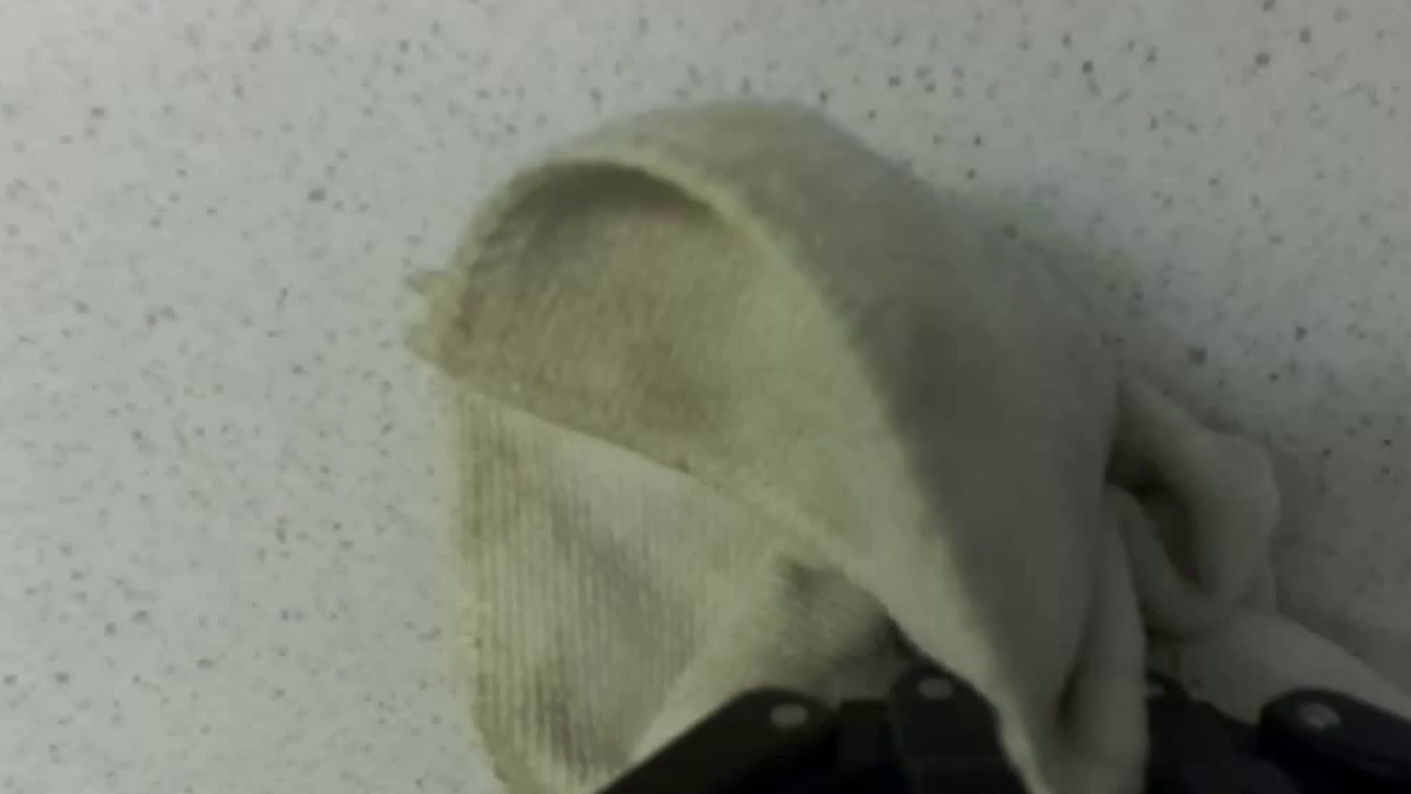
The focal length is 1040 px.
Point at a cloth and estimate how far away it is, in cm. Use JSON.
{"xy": [911, 456], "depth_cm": 12.2}
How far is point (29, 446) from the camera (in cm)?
17.5
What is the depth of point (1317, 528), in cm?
17.6
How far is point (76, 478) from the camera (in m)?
0.176
